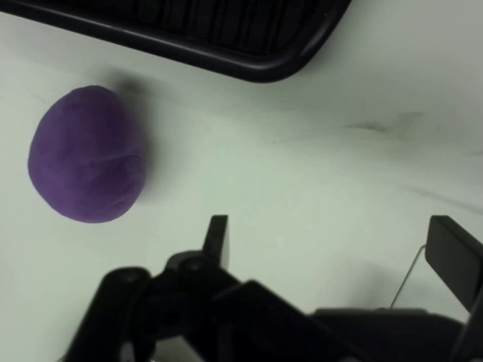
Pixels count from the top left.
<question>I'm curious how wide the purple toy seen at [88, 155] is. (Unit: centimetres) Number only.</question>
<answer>7.0</answer>
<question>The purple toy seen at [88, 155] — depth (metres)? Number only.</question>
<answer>0.207</answer>
